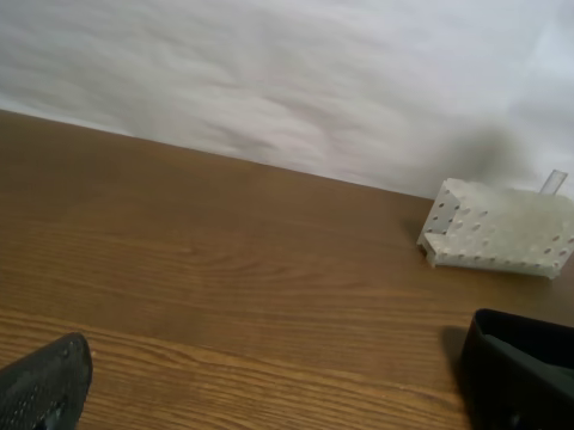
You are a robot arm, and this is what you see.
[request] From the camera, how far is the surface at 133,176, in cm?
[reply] 51.8cm
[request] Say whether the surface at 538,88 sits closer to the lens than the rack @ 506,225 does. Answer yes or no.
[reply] No
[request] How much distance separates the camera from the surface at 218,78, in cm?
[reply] 57.3cm
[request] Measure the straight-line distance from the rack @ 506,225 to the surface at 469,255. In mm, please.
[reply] 54mm
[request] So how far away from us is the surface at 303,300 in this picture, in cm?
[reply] 37.6cm
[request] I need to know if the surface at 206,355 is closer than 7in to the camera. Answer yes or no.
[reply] No
